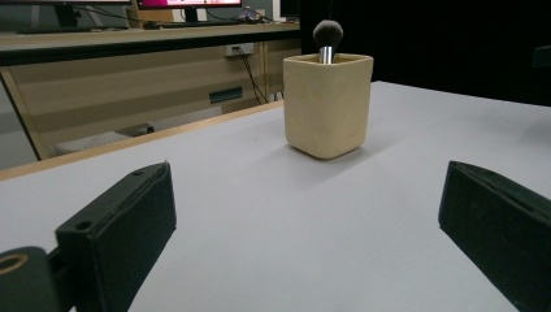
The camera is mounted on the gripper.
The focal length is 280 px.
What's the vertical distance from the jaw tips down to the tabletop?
9.6 cm
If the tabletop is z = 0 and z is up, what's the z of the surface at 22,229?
0.0 cm
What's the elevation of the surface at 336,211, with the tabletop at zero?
0.0 cm
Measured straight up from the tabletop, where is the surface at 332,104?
7.0 cm
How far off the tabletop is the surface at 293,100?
6.7 cm
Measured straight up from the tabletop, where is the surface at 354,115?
5.1 cm
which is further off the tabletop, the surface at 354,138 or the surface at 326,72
the surface at 326,72
